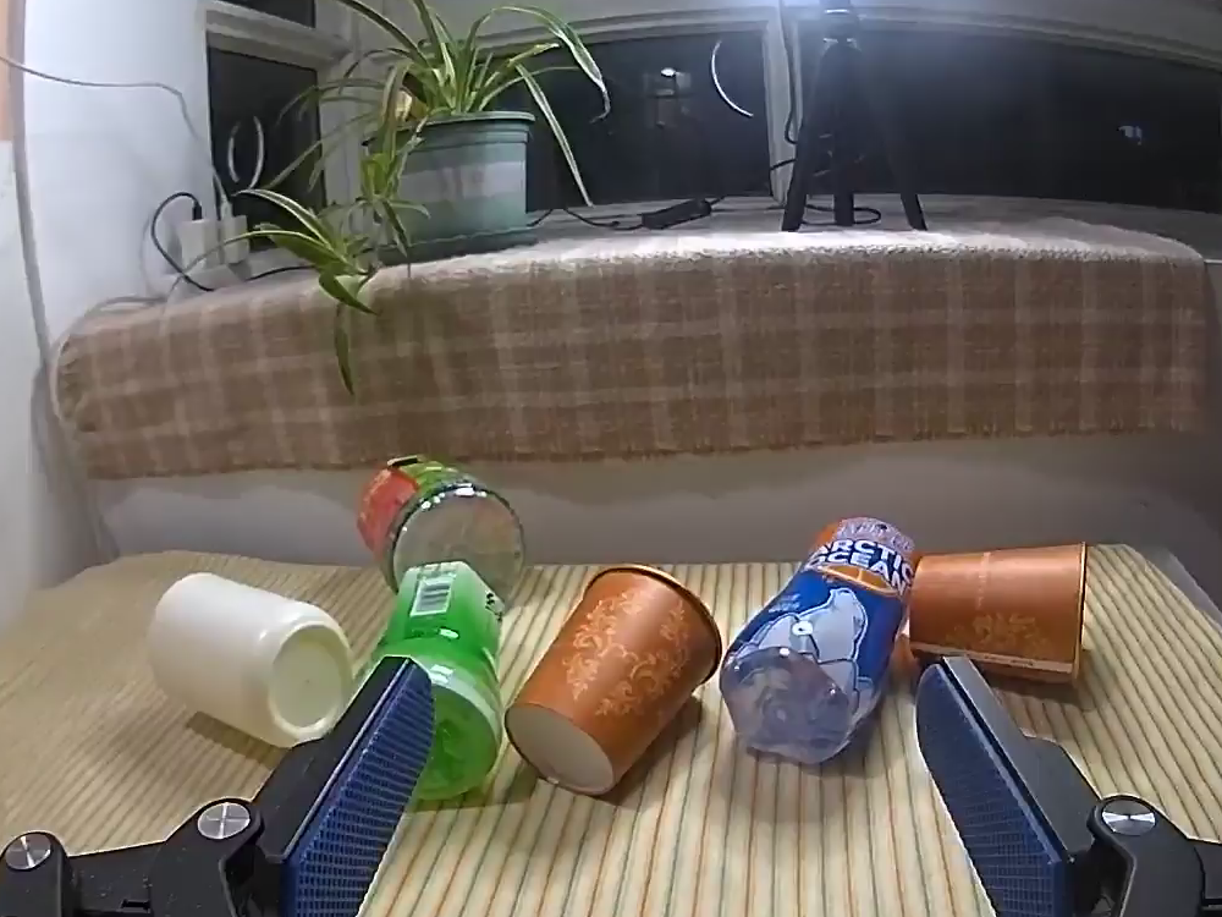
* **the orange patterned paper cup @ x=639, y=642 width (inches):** 2
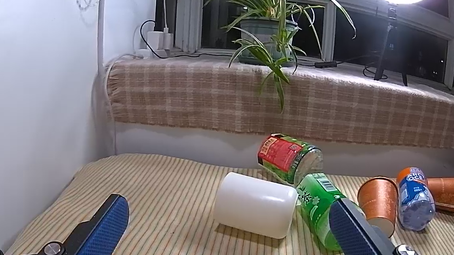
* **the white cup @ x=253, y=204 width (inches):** 3
